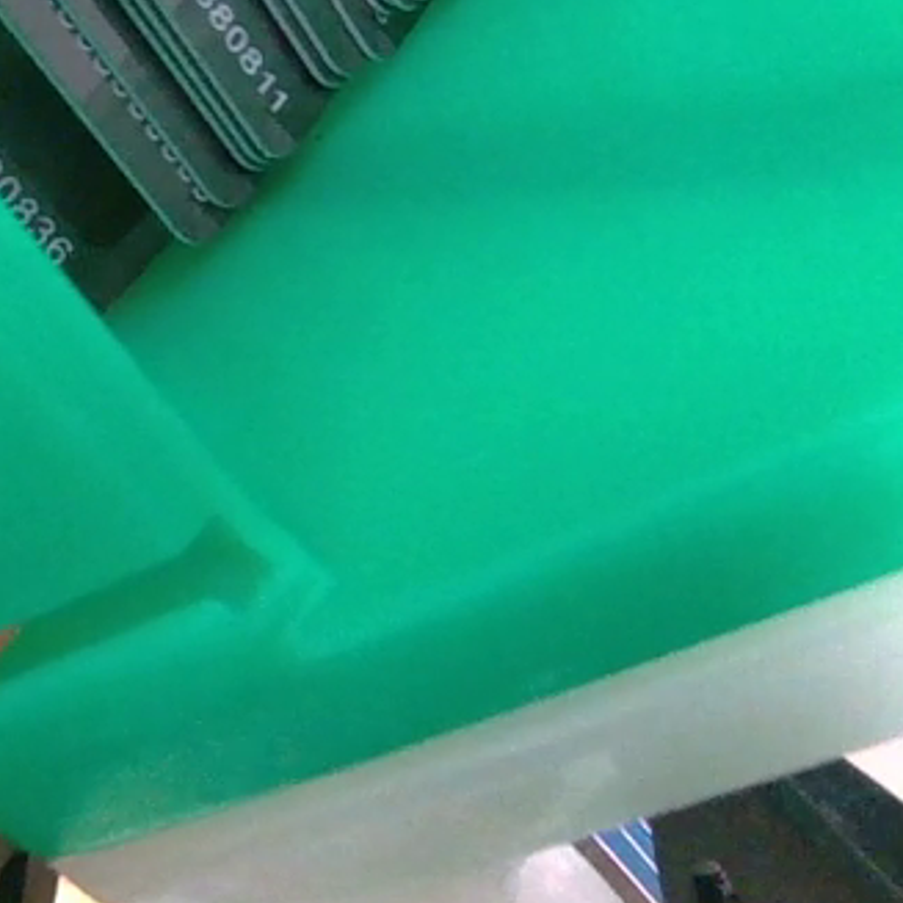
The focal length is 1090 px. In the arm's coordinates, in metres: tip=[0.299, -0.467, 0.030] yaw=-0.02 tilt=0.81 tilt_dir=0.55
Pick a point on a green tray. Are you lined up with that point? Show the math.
Green tray: at (746, 260)
Where the gripper would land if lowered straight down: (351, 741)
Gap right in the picture ≈ -0.013 m (measured parallel to the ground, though from here the point appears right of the landing spot)
Gap up in the picture ≈ 0.041 m
Picture right, in the arm's axes = (cos(yaw), sin(yaw)) = (cos(-0.02), sin(-0.02)) = (1.000, -0.020)
Picture up, in the arm's axes = (-sin(yaw), cos(yaw)) = (0.020, 1.000)
Move = gap right * picture right + gap up * picture up = -0.013 * (1.000, -0.020) + 0.041 * (0.020, 1.000) = (-0.012, 0.041) m
Target = tip + move = (0.299, -0.467) + (-0.012, 0.041) = (0.287, -0.426) m
Length of the move = sqrt((-0.012)^2 + 0.041^2) = 0.043 m
Lined up (within 0.02 m)? 0.043 >= 0.02, so no
